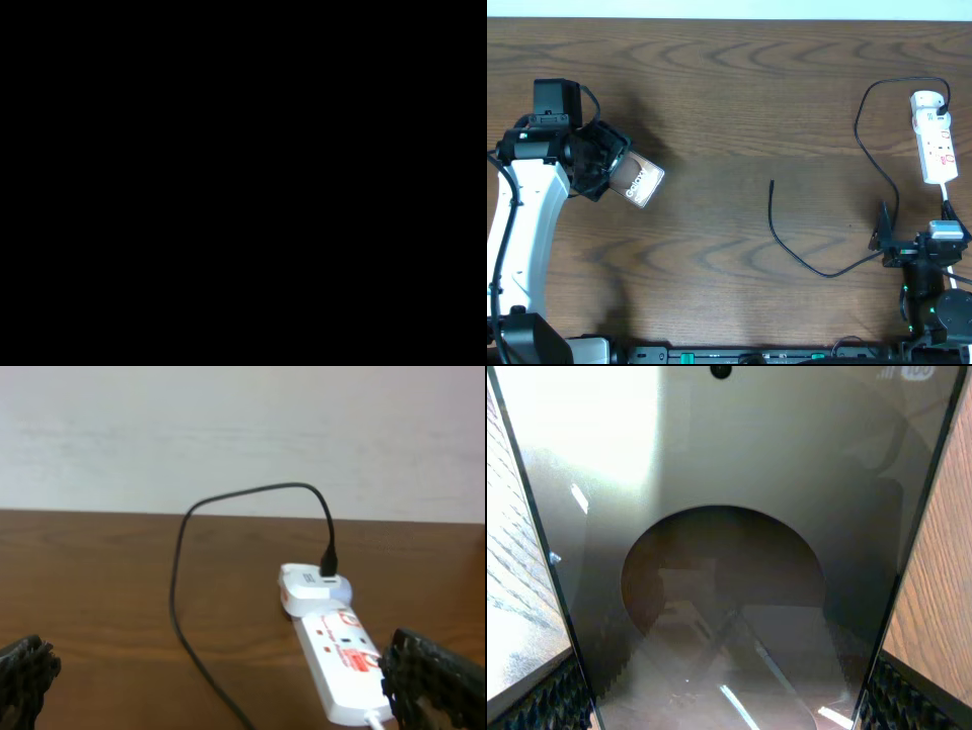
Q1. For the socket seen at 339,657, what's the left/right correction for the gripper? Round it.
A1. 4 in to the right

Q2. You're trying to reach the charger seen at 328,563. Move left or right?
A2. right

Q3. Still short of the socket seen at 339,657 after the jaws advance 9 in straight ahead? (yes/no)
A3. no

Q4. Does the TCP fall short of the charger seen at 328,563 after 12 in along its heading? (yes/no)
A4. no

